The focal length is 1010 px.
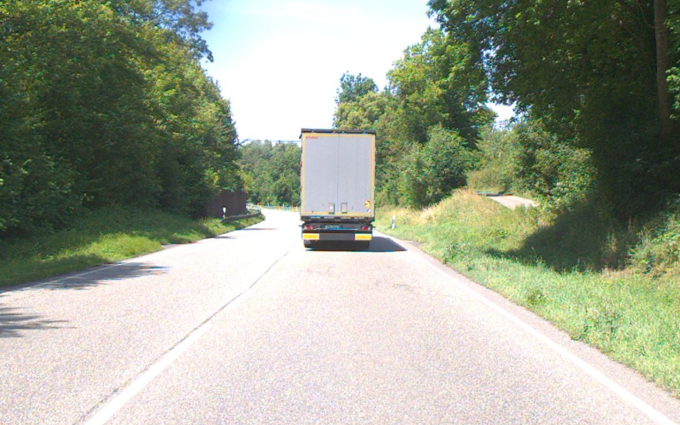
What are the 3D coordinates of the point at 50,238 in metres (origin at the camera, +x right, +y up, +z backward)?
(-9.37, -0.81, -32.94)

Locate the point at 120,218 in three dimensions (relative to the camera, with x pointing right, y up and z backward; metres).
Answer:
(-9.35, -0.24, -43.33)

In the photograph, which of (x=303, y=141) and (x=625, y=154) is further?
(x=303, y=141)

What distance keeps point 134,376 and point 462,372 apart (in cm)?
300

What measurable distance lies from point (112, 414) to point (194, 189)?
5945cm

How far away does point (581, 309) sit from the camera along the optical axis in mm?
13394

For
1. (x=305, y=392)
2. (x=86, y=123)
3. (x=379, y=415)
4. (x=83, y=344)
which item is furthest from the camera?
(x=86, y=123)

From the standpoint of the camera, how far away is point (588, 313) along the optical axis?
1208 centimetres

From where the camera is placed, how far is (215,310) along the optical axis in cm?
1514

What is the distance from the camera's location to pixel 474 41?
1011 inches

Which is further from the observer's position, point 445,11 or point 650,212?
point 445,11

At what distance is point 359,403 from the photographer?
7.92m

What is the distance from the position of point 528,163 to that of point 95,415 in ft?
122

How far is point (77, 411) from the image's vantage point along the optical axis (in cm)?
759

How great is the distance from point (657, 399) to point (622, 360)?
1973 mm

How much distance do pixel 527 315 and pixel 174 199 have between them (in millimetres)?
50501

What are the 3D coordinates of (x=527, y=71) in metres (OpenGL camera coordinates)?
(4.88, 3.48, -25.98)

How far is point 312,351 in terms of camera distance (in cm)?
1097

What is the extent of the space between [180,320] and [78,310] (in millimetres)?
2101

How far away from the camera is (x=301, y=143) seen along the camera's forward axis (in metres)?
33.0

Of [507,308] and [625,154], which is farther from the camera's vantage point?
[625,154]

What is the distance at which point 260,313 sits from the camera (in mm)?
14720

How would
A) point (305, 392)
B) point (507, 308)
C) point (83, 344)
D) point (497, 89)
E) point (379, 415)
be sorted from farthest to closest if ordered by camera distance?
point (497, 89)
point (507, 308)
point (83, 344)
point (305, 392)
point (379, 415)
